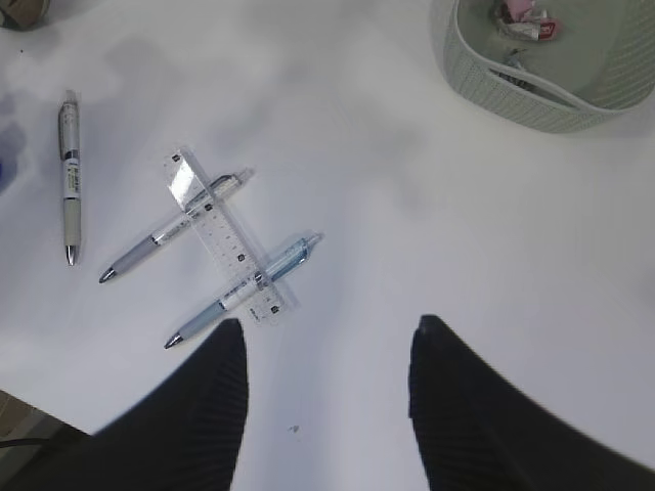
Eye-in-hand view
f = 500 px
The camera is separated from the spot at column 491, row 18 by 444 mm.
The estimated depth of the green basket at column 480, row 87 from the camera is 386 mm.
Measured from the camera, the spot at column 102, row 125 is 435 mm away.
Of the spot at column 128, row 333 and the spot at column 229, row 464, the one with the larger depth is the spot at column 128, row 333.
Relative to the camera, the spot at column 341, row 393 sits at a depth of 399 mm.
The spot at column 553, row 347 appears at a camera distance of 401 mm.
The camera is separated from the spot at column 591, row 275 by 410 mm.
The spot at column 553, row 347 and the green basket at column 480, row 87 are 212 mm apart.
